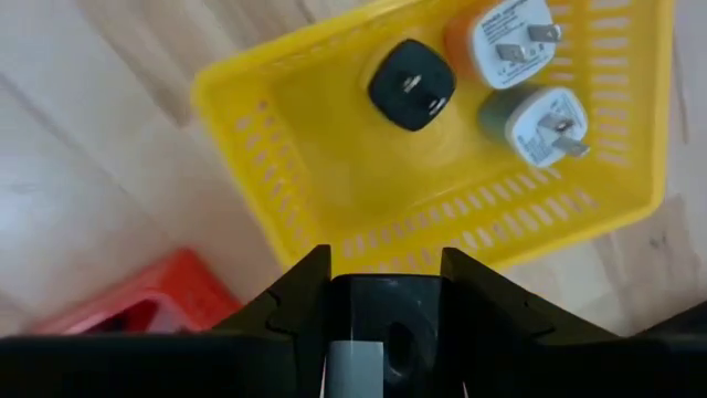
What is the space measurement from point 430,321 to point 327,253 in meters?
0.03

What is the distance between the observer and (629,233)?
0.23 m

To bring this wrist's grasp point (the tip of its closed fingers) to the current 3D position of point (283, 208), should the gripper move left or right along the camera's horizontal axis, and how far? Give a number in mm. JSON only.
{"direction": "left", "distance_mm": 40}

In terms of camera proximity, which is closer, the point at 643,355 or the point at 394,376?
the point at 643,355

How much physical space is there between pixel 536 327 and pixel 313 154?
13.6 cm

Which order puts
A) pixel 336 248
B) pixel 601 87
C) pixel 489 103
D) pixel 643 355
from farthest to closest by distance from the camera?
pixel 336 248 > pixel 489 103 > pixel 601 87 > pixel 643 355

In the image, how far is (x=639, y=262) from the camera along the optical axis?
0.24m

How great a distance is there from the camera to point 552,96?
0.479 feet

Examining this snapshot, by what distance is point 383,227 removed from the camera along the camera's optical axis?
19.5 centimetres

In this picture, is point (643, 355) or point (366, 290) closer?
point (643, 355)

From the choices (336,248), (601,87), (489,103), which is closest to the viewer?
(601,87)

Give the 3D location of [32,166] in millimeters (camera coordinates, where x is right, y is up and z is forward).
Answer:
(-153, 16, 170)

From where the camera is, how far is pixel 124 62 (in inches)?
6.15

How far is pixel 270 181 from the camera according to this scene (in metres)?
0.14

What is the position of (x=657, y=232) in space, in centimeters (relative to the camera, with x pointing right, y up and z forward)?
(19.3, -2.0, 22.7)

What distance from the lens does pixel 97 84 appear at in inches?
6.24

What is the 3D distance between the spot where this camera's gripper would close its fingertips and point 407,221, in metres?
0.09

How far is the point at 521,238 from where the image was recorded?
0.16 m

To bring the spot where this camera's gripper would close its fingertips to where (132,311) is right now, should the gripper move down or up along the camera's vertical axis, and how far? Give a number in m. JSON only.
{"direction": "down", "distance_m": 0.044}

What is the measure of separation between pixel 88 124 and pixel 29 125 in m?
0.03

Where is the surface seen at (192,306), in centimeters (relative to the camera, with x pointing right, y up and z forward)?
(-7.8, -5.1, 17.4)

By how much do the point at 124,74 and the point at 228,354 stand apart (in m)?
0.17

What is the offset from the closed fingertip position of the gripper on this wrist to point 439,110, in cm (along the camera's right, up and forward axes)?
(2.2, 5.4, 3.0)

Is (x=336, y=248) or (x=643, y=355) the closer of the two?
(x=643, y=355)

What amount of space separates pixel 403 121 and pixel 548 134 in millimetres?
64

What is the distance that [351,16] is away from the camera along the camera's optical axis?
107 millimetres

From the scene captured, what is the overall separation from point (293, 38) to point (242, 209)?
10.6 centimetres
